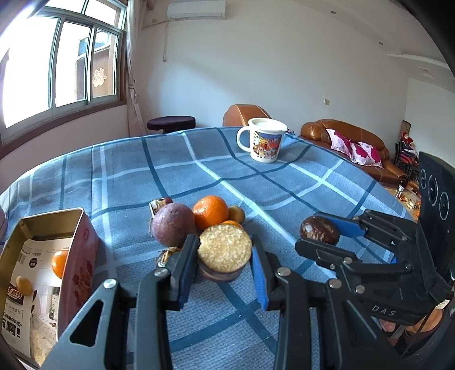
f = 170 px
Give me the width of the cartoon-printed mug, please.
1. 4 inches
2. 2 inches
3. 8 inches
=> 1
